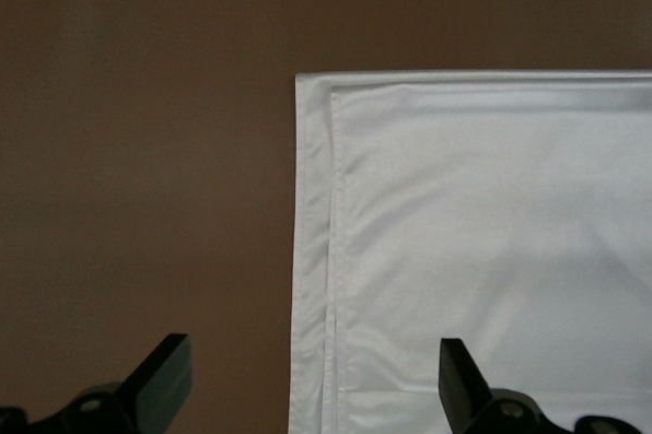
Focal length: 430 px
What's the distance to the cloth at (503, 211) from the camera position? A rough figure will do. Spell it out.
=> Forty-seven centimetres
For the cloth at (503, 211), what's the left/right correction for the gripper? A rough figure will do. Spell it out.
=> Right: nineteen centimetres
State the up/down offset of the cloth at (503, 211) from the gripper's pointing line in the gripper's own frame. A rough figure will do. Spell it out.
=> Up: two centimetres
